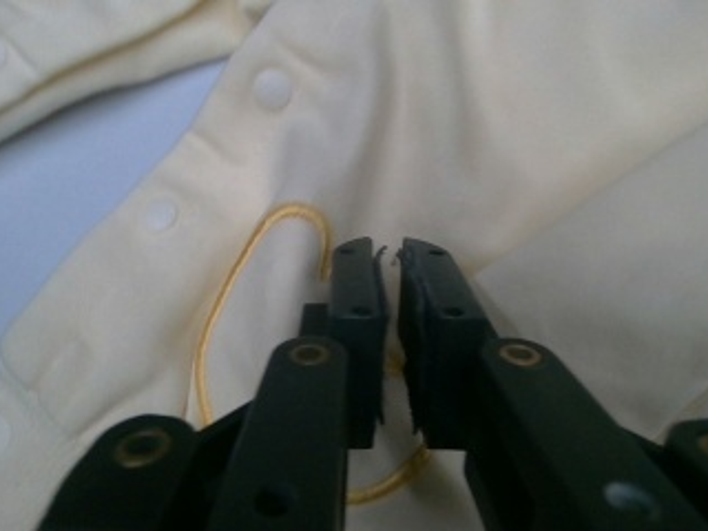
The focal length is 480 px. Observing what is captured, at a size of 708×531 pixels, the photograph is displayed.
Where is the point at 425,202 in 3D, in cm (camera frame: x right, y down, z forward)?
(2.0, -1.8, 13.4)

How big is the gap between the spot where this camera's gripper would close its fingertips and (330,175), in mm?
41

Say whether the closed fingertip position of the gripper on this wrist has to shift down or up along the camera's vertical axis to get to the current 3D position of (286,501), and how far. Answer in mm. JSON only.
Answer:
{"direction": "down", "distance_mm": 19}

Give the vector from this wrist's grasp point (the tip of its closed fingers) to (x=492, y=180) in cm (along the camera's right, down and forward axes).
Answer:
(3.0, -3.0, 1.9)

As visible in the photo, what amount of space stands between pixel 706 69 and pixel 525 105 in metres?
0.046

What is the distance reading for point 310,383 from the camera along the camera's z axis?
0.219ft

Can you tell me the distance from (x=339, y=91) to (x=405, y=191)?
0.036 meters

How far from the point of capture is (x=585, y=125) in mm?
130

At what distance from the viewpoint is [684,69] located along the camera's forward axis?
5.02 inches

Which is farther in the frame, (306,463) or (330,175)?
(330,175)

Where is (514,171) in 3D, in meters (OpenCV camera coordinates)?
(0.043, -0.026, 0.131)

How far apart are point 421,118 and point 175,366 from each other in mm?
100

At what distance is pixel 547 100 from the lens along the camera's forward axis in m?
0.133

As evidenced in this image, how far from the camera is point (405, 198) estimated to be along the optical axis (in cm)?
13.5

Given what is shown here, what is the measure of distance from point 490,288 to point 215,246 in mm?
77

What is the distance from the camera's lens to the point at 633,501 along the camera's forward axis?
0.157 feet

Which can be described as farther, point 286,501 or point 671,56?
point 671,56

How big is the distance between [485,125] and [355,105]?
37mm

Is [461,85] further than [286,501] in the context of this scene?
Yes

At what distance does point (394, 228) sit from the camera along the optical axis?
134 millimetres

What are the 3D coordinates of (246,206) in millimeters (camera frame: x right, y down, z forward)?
(-32, -17, 141)

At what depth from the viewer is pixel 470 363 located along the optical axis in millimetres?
76

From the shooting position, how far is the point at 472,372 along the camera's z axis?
75 mm

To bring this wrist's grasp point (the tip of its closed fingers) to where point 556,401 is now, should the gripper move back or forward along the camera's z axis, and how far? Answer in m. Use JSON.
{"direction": "back", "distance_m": 0.051}

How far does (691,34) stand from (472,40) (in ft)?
0.187
